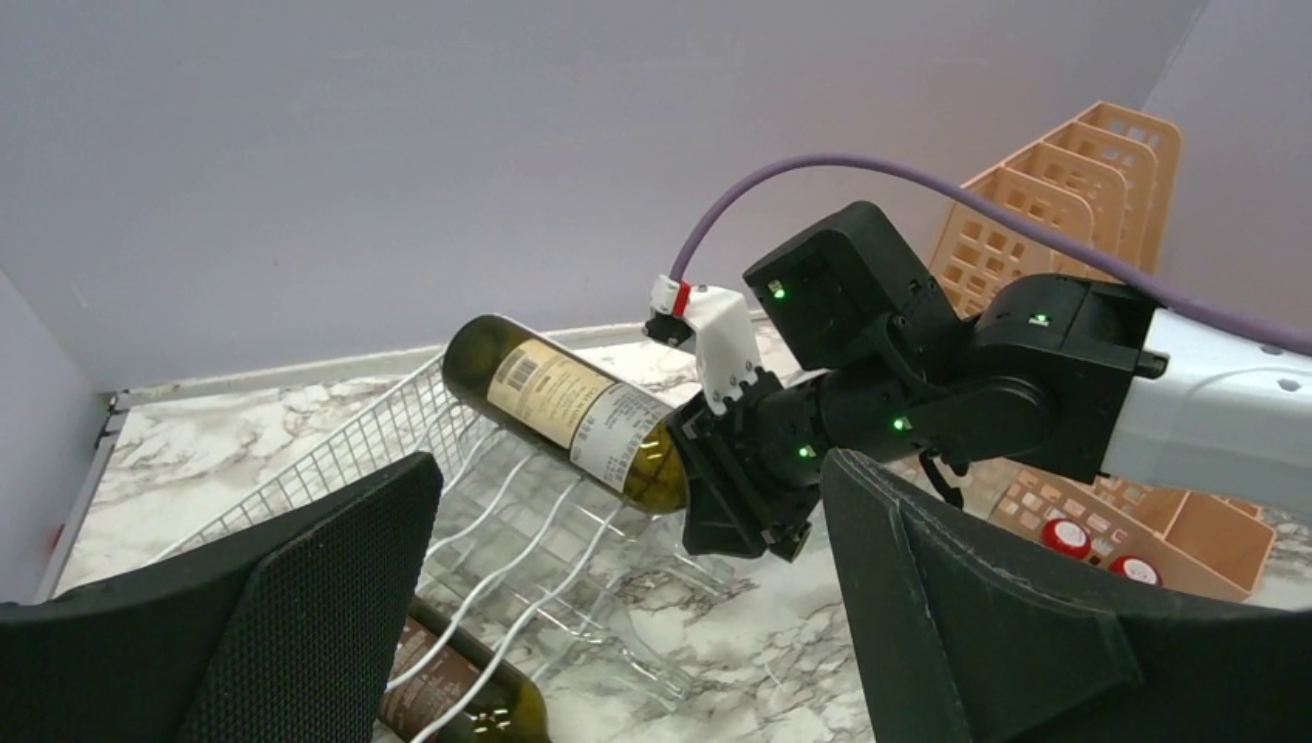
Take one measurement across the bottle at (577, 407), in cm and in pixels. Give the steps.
True size ≈ 6.8 cm
Opposite edges: (550, 452), (601, 370)
Size in the image = √((601 − 550)² + (452 − 370)²) = 97 px
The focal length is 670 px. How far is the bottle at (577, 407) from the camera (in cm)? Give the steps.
Depth = focal length × true size ÷ size in the image = 670 × 6.8 ÷ 97 = 47.0 cm
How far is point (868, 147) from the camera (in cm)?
72.9
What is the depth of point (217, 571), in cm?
7.9
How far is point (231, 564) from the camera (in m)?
0.083
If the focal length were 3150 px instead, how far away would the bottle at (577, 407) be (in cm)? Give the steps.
Depth = focal length × true size ÷ size in the image = 3150 × 6.8 ÷ 97 = 220.8 cm
